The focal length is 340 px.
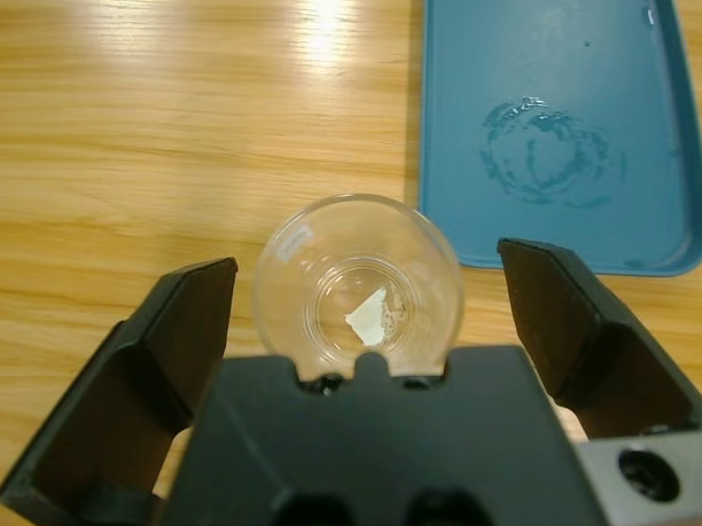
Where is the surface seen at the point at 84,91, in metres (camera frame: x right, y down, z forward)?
(-0.180, -0.116, 0.240)

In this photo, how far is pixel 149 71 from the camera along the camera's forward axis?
0.240 m

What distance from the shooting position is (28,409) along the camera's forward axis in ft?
0.634

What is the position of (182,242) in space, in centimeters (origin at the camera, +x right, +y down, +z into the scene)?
(-10.2, -1.2, 21.1)

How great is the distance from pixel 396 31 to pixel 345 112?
69 millimetres

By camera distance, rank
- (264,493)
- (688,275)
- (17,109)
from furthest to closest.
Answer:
(17,109), (688,275), (264,493)

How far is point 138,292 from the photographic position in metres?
0.206

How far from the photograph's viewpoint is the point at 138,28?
0.249 metres

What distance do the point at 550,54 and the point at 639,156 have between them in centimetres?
8.8

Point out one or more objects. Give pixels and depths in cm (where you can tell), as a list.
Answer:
- small clear glass (357, 288)
- teal tray (559, 124): 21.3 cm

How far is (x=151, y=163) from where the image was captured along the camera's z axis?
0.736ft

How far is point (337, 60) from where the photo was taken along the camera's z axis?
23.4 centimetres

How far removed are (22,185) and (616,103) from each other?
15.18 inches

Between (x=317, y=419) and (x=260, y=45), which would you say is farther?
(x=260, y=45)

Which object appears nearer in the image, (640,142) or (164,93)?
(640,142)

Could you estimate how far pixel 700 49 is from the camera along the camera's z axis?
22.3cm

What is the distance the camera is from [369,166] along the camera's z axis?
0.216 metres

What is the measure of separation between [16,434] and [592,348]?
0.928 ft
